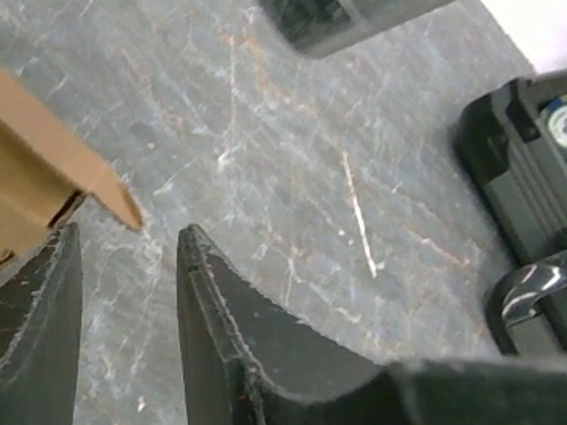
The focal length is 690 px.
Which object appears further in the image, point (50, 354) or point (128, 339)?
point (128, 339)

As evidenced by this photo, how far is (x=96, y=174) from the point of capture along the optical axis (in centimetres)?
16.5

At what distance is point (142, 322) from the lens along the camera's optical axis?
0.854ft

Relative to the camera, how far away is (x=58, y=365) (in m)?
0.10

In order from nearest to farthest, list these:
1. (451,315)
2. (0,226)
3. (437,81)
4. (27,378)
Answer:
(27,378), (0,226), (451,315), (437,81)

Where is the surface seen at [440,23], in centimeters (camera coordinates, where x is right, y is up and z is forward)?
(11.3, 14.1, 53.4)

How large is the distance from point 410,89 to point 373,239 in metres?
0.13

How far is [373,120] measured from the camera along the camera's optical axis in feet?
1.38

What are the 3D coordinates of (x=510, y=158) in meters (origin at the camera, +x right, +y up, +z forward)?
(0.128, 0.033, 0.436)

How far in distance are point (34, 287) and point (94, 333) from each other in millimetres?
152

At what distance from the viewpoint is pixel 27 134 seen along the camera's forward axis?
0.15 meters

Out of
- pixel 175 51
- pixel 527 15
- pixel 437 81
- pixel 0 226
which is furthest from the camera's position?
pixel 527 15

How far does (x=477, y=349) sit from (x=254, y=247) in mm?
155

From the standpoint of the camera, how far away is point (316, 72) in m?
0.40

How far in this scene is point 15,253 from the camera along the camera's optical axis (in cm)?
16.9

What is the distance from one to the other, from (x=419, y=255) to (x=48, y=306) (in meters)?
0.33

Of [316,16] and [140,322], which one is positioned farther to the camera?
[140,322]

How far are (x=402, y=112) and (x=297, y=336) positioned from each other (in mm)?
373

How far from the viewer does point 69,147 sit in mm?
162

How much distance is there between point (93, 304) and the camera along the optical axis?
0.815 feet

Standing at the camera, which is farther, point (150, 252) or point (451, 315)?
point (451, 315)

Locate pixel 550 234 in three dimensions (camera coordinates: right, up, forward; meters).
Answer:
(0.147, -0.011, 0.432)

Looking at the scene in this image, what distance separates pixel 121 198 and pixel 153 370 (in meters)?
0.11
